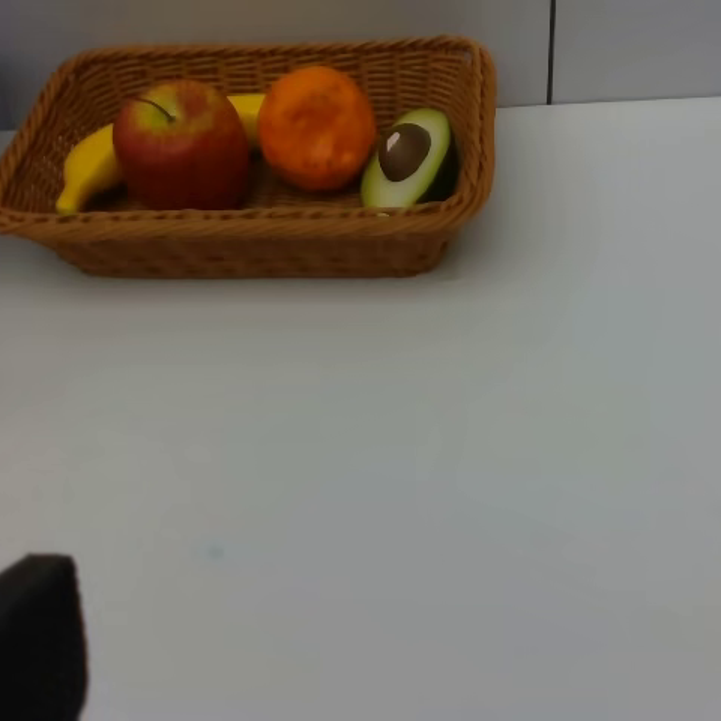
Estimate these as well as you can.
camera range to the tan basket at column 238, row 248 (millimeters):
520
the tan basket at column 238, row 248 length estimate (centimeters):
29.3
